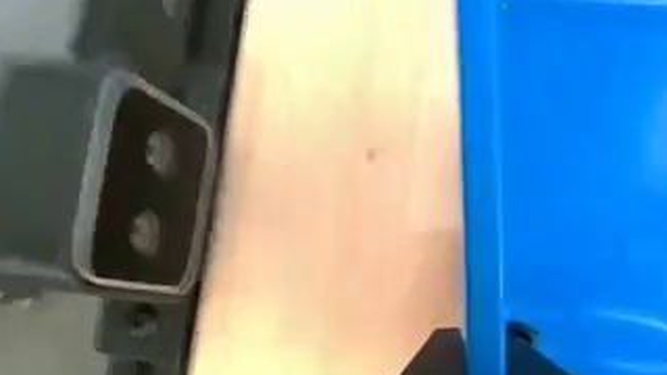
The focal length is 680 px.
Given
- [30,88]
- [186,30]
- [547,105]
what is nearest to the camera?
[30,88]

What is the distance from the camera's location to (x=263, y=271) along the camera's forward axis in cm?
18.0

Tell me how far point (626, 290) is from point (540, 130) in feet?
0.147

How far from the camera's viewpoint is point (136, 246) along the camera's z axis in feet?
0.479

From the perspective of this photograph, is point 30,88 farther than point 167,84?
No

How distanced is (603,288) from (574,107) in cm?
4.6

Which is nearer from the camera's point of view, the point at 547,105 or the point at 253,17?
the point at 547,105

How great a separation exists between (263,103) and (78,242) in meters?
0.072

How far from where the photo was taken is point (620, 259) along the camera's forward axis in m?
0.158

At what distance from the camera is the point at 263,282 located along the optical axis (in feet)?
0.588

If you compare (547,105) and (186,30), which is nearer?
(547,105)

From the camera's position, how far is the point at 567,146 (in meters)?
0.164

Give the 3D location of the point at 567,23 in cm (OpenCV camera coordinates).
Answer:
(5.9, -4.1, 16.9)

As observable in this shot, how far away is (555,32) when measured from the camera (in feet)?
0.554

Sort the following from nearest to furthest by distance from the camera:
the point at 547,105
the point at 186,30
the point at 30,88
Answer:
1. the point at 30,88
2. the point at 547,105
3. the point at 186,30

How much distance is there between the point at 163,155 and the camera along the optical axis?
0.508 feet

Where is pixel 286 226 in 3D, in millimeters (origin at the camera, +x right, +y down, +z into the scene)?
(-12, 10, 181)

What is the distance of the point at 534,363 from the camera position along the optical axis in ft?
0.282

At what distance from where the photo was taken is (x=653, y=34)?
0.166 metres

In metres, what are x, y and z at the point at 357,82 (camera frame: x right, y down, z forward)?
(0.007, -0.028, 0.184)

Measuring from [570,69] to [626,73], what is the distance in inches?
0.56

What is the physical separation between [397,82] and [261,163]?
0.042 metres

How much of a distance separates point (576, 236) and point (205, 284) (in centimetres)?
9.7
